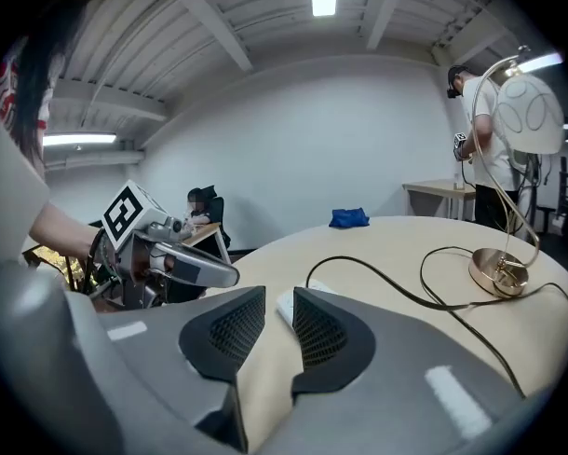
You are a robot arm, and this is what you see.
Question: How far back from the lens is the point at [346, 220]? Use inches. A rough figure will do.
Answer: ~20 inches.

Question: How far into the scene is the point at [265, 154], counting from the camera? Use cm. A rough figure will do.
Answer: ~165 centimeters.

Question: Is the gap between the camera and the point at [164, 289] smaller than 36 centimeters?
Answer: Yes.

